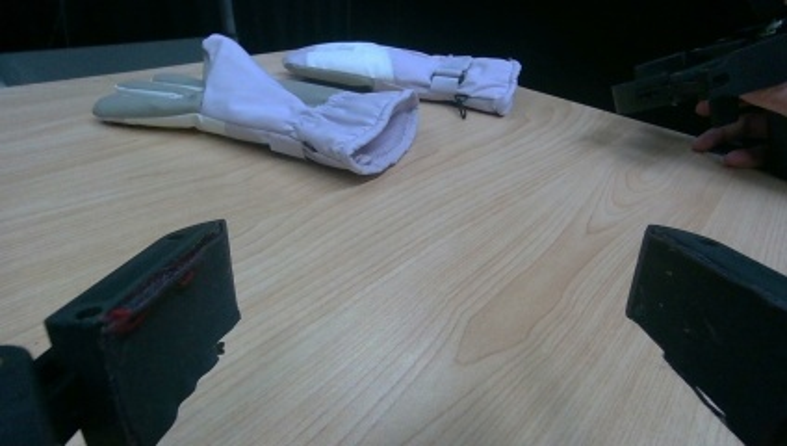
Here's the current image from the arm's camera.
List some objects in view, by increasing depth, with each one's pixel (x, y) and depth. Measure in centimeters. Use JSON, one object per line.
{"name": "white glove", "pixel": [362, 134], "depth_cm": 25.6}
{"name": "white glove", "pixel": [487, 84], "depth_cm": 38.7}

